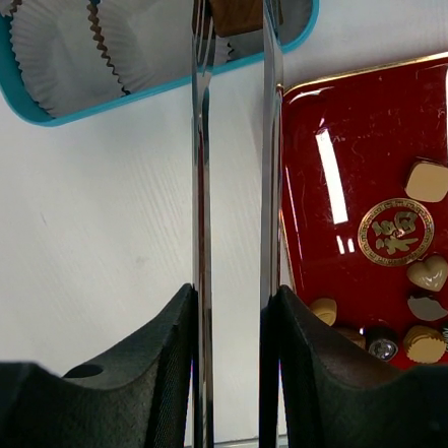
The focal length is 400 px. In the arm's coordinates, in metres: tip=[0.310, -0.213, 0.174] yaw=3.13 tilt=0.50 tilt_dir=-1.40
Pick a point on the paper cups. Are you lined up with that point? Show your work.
Paper cups: at (56, 51)
Spot straight below the gripper: (259, 188)
Gap right in the image ≈ -0.137 m
Gap up in the image ≈ 0.094 m
Image right, in the arm's axes = (cos(yaw), sin(yaw)) = (cos(3.13), sin(3.13)) = (-1.000, 0.012)
Image up, in the arm's axes = (-sin(yaw), cos(yaw)) = (-0.012, -1.000)
Move = gap right · image right + gap up · image up = -0.137 · (-1.000, 0.012) + 0.094 · (-0.012, -1.000) = (0.136, -0.096) m
Goal = tip + move = (0.310, -0.213) + (0.136, -0.096) = (0.446, -0.309) m
Length of the move = √(0.136² + (-0.096)²) = 0.166 m
Lined up (within 0.02 m)? 0.166 ≥ 0.02, so no
